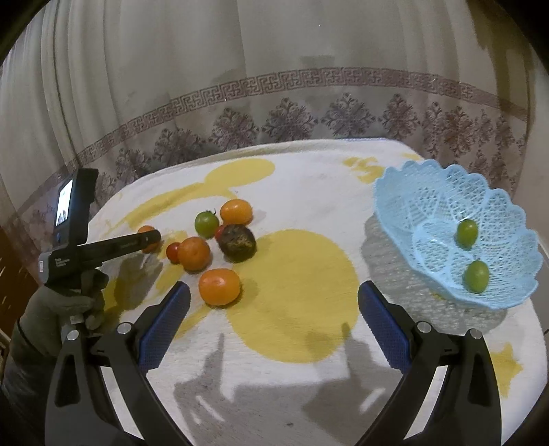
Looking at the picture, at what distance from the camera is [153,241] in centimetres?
26.2

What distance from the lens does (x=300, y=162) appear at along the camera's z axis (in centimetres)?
39.4

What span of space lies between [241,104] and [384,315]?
544mm

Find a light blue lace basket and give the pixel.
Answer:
[425, 192]

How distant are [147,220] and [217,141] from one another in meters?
0.306

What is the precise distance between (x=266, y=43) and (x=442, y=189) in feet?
1.557

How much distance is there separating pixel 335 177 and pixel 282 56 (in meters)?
0.337

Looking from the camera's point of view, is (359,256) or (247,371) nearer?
(247,371)

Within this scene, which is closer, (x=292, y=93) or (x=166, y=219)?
(x=166, y=219)

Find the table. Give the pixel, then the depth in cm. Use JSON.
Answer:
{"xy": [308, 171], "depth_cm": 36.0}

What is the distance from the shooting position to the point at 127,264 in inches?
10.29

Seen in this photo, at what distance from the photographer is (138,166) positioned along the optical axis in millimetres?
574

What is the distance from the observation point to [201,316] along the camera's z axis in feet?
0.620

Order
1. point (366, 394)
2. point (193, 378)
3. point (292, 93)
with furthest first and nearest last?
point (292, 93) → point (193, 378) → point (366, 394)

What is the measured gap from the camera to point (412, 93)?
39.1cm

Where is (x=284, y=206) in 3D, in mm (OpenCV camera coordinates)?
(17, -26, 299)

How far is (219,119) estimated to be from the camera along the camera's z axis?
49.8cm

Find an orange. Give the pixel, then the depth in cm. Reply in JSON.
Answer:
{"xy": [220, 286], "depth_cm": 18.4}

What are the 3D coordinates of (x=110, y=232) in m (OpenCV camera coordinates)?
(-0.326, 0.015, 0.334)

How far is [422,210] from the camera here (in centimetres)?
21.8
